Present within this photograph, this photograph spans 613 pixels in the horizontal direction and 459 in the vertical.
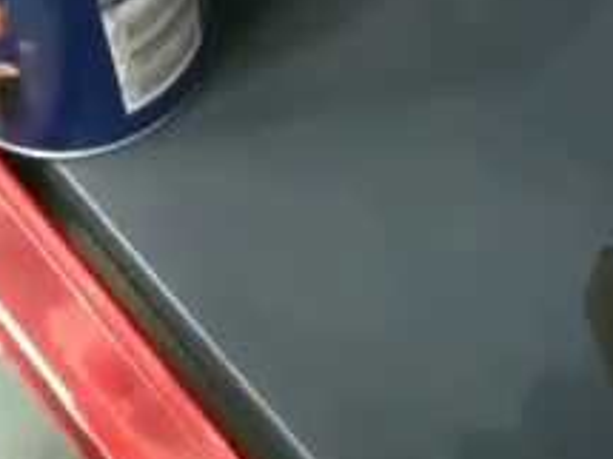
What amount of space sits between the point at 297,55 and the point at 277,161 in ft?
0.089

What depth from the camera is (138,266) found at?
7.65 inches

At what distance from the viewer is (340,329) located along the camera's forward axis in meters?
0.187

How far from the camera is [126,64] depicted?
18.7 cm

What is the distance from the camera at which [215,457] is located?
182mm

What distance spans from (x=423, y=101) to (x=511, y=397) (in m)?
0.067

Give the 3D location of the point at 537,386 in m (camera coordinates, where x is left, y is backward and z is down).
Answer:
(-0.043, -0.184, 0.030)

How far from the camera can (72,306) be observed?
0.664 ft

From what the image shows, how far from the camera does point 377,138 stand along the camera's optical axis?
20.6 centimetres

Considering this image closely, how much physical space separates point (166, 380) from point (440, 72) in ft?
0.294

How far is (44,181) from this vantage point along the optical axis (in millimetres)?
210

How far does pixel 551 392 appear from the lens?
0.184 meters

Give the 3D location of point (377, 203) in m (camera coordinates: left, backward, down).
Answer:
(-0.014, -0.199, -0.005)

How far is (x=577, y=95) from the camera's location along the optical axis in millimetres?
212

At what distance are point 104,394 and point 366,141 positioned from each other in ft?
0.266

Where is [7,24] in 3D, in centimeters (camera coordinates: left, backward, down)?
(5.5, -16.8, -3.8)

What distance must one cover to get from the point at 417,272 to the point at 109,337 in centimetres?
6.5

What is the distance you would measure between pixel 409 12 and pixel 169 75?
0.188 ft
